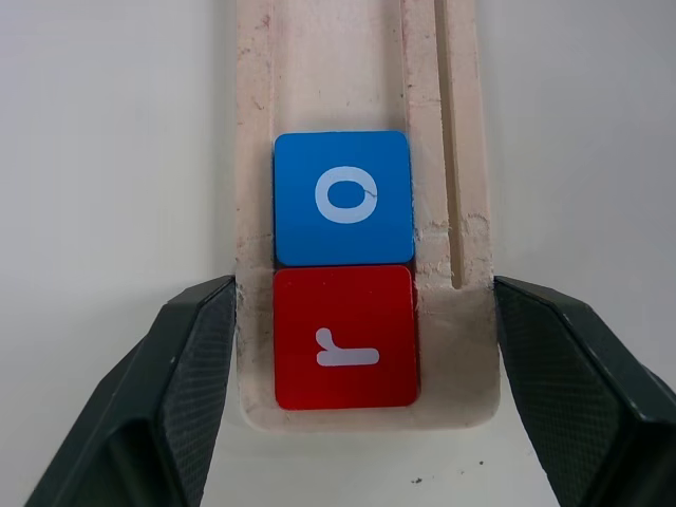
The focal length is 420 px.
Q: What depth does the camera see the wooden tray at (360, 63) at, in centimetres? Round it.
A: 11 cm
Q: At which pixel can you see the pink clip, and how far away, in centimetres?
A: pink clip not visible
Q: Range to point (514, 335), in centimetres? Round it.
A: 9 cm
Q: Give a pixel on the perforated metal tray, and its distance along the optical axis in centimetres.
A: not found
